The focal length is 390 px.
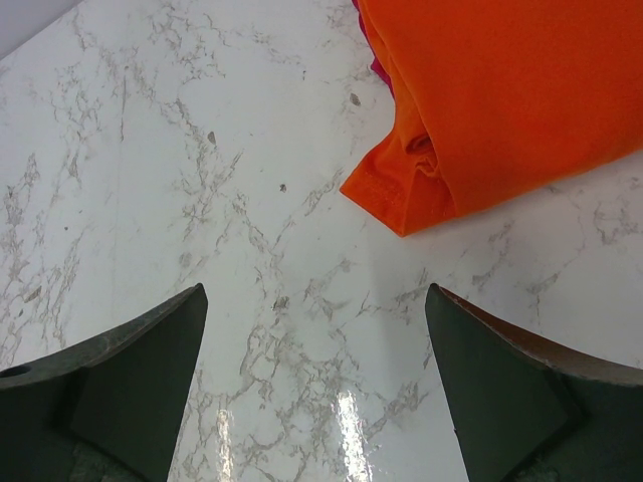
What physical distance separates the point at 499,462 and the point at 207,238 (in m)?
0.252

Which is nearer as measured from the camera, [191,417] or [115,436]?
[115,436]

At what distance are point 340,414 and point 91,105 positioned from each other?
1.384ft

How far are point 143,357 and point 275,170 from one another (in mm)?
210

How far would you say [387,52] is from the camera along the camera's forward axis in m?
0.223

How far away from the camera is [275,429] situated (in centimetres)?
23.4

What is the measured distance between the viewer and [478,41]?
0.592ft

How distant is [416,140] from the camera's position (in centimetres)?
20.2

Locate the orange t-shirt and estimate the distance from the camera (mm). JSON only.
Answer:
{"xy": [502, 99], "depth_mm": 172}

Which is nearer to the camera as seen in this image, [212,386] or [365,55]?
[212,386]

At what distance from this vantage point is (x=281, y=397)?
0.238 m

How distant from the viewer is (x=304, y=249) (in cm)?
26.0

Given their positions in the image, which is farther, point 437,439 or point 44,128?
point 44,128

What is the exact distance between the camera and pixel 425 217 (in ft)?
0.709

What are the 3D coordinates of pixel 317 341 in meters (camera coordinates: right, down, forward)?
(-0.001, 0.060, 0.238)

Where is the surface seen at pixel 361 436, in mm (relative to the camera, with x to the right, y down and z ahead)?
(23, 105, 212)

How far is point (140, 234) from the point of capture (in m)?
0.336

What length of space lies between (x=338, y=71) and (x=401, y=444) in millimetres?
251
